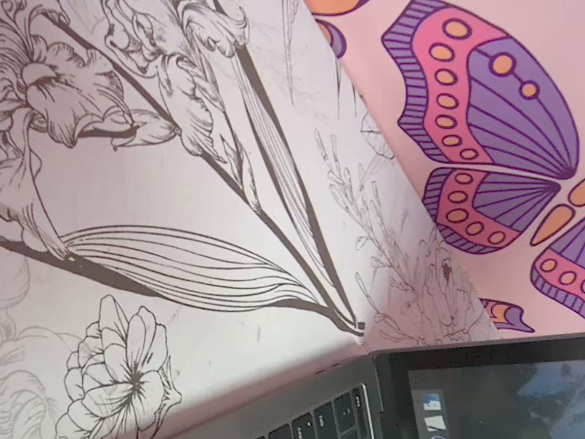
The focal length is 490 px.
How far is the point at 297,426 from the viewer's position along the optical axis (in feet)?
0.803

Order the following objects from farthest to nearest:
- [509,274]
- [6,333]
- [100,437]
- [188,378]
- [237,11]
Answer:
[509,274] > [237,11] > [188,378] > [100,437] > [6,333]

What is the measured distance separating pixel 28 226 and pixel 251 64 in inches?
6.29

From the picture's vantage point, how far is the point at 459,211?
454mm

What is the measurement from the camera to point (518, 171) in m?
0.420

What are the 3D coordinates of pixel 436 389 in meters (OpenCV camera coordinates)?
(0.076, 0.090, 0.300)

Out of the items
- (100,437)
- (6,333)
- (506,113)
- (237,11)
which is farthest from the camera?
(506,113)

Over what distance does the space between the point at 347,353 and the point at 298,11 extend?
194 millimetres

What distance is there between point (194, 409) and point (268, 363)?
0.175 ft

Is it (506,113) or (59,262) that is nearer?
(59,262)

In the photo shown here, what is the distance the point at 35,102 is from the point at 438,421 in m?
0.263

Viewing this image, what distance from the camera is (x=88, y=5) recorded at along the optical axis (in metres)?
0.200

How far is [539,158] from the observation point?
1.349 feet

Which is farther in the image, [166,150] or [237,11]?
[237,11]

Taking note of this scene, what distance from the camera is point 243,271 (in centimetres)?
24.5

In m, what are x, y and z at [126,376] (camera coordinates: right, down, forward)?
(-0.065, 0.058, 0.181)

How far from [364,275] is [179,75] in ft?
0.552

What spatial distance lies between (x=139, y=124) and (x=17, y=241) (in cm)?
7.7

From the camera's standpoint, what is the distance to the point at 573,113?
0.387 meters

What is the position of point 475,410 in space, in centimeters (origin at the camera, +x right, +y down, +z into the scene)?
(9.4, 9.8, 29.5)

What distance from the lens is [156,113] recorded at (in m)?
0.219

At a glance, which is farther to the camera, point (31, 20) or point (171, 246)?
point (171, 246)

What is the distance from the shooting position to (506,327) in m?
0.532
